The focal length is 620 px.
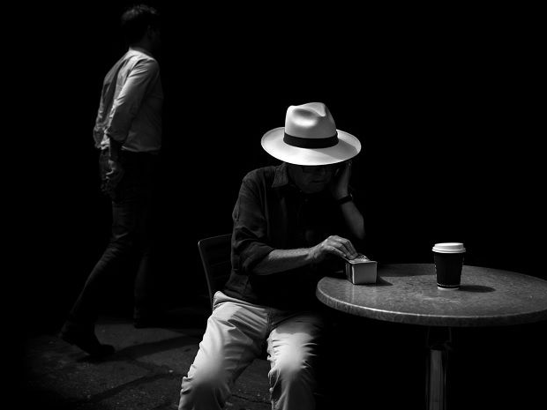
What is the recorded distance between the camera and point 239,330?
255cm

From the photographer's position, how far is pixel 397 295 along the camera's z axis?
2.14 metres

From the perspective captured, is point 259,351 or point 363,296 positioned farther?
point 259,351

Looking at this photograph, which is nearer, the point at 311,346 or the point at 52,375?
the point at 311,346

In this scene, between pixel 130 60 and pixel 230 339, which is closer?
pixel 230 339

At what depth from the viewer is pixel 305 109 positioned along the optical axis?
106 inches

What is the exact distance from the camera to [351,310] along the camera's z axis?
203cm

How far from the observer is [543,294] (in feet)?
7.08

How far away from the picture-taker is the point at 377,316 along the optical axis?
1.95 meters

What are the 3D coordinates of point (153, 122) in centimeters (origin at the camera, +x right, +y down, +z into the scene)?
(-83, -57, 430)

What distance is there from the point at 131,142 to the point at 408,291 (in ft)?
8.35

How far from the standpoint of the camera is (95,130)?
13.8 ft

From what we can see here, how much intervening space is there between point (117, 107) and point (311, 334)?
2218 millimetres

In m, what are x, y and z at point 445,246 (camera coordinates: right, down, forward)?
(0.60, 0.15, 2.17)

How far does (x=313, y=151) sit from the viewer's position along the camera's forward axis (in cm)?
265

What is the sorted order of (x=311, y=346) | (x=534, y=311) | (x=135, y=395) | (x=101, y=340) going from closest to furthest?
(x=534, y=311), (x=311, y=346), (x=135, y=395), (x=101, y=340)

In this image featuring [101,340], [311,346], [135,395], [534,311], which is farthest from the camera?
[101,340]

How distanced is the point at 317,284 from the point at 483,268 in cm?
71

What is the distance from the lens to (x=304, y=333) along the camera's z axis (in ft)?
8.17

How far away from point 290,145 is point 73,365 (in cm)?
223

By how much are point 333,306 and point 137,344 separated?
2.61 meters

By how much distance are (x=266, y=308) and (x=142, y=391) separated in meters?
1.33

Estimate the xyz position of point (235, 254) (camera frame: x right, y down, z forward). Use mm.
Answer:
(-164, 211, 2662)
